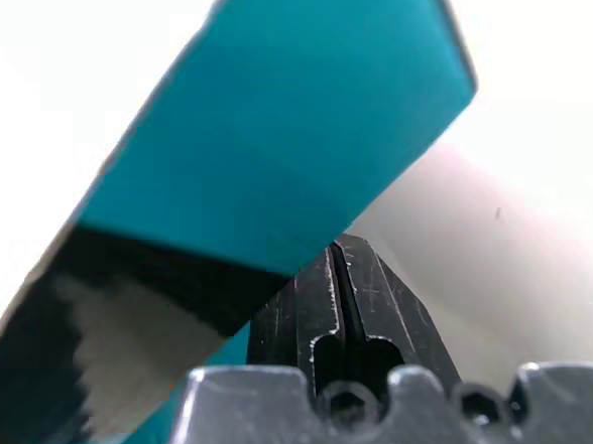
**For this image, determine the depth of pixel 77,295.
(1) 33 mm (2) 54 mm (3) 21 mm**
2

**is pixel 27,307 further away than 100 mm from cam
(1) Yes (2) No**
2

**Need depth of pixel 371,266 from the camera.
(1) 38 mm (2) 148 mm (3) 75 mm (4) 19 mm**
3

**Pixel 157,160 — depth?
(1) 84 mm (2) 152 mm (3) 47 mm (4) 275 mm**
3

